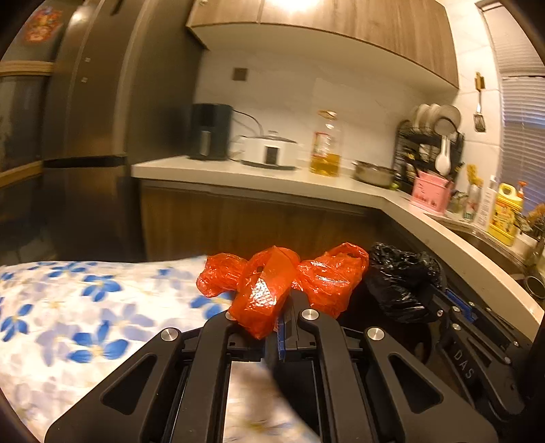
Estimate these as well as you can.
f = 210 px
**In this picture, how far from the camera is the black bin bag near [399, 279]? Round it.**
15 centimetres

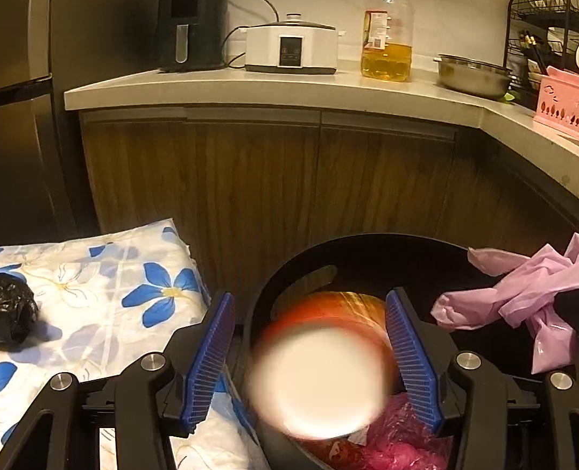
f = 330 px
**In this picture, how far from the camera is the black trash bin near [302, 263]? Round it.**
25 centimetres

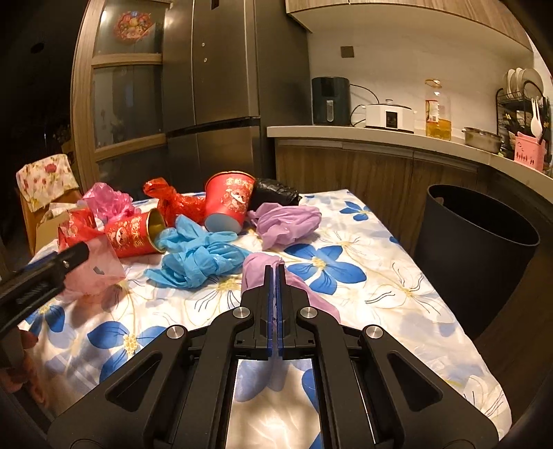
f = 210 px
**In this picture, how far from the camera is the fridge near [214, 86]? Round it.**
81 centimetres

